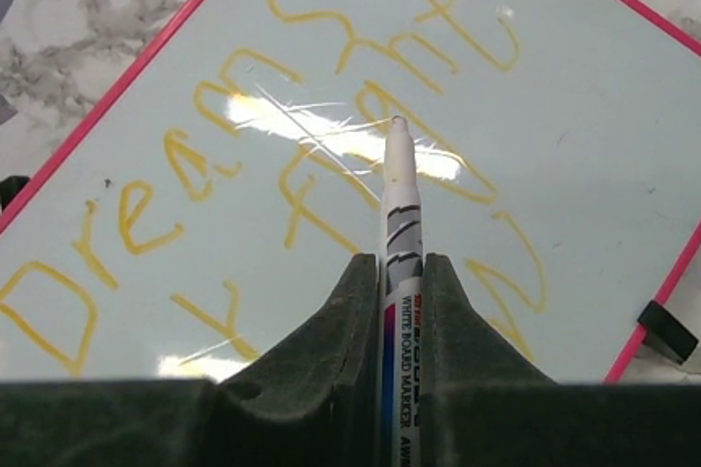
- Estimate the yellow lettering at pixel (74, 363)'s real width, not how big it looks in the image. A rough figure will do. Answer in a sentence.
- The estimated width of the yellow lettering at pixel (74, 363) is 30 mm.
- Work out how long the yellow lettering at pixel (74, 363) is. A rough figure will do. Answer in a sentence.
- The object referred to as the yellow lettering at pixel (74, 363) is roughly 46 mm long.
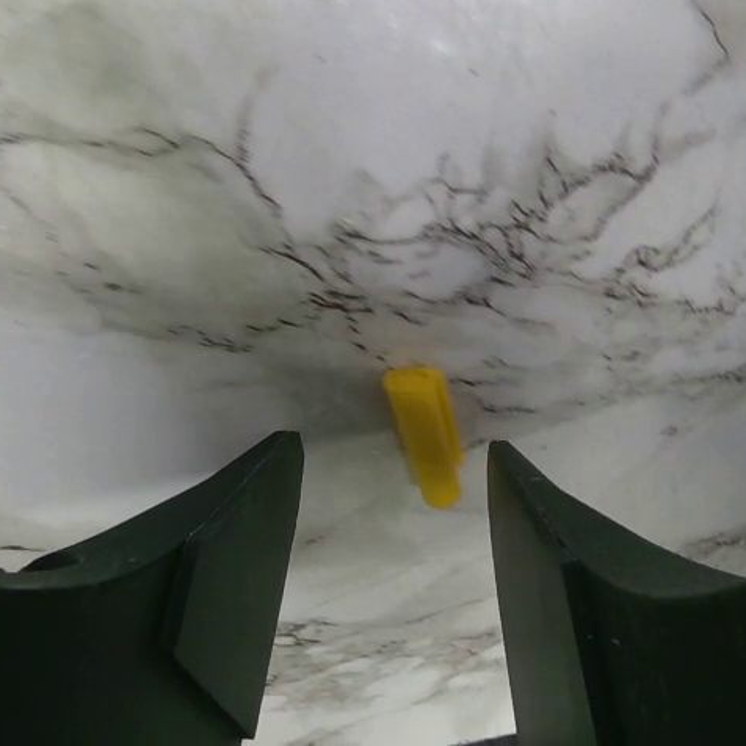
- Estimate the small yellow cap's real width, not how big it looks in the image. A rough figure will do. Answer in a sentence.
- The estimated width of the small yellow cap is 14 mm.
